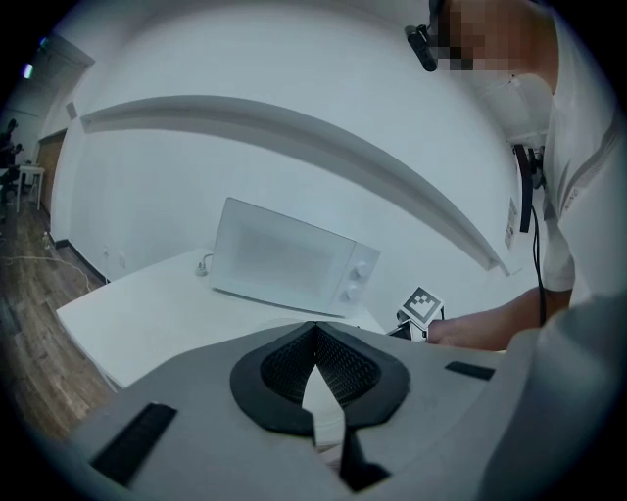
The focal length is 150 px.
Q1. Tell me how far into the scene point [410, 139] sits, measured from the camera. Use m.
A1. 0.604m

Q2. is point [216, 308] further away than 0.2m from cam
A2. yes

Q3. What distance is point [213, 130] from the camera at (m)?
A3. 0.610m

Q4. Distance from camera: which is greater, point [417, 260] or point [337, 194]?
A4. point [417, 260]

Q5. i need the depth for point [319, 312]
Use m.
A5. 0.458m

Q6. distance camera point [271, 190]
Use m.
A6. 0.727m

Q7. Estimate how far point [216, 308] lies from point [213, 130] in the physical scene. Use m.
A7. 0.945m

